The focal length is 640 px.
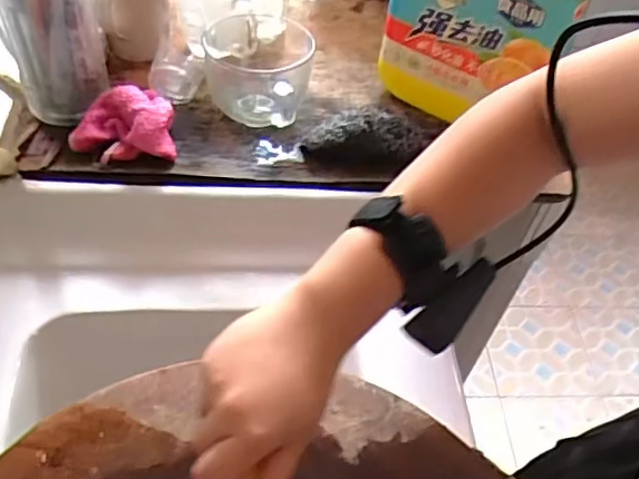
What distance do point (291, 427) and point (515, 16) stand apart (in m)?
0.405

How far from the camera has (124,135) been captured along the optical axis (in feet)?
1.906

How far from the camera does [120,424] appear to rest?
1.390 ft

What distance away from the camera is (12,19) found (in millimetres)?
526

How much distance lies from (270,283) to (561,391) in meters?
1.116

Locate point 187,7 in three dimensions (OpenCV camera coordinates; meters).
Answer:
(-0.129, -0.229, 0.638)

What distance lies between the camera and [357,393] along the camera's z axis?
1.428 feet

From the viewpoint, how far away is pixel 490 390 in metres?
1.433

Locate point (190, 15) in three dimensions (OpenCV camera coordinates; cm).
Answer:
(-12.9, -22.5, 64.7)

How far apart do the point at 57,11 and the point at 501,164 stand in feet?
1.243

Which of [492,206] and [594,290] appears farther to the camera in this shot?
[594,290]

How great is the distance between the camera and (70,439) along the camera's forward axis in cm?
41.7

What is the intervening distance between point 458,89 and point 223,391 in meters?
0.407

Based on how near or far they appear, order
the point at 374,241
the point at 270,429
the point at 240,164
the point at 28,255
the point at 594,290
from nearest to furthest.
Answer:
the point at 270,429, the point at 374,241, the point at 28,255, the point at 240,164, the point at 594,290

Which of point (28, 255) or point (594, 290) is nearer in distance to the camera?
point (28, 255)

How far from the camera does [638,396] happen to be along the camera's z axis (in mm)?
1445

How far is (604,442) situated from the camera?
47.7 centimetres

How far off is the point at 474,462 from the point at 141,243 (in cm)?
32.7

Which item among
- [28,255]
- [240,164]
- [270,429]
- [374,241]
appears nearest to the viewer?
[270,429]

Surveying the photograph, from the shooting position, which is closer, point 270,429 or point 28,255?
point 270,429

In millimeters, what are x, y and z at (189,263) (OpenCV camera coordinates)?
(-113, 21, 560)

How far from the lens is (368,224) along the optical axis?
37.7cm

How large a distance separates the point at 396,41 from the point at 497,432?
993 millimetres
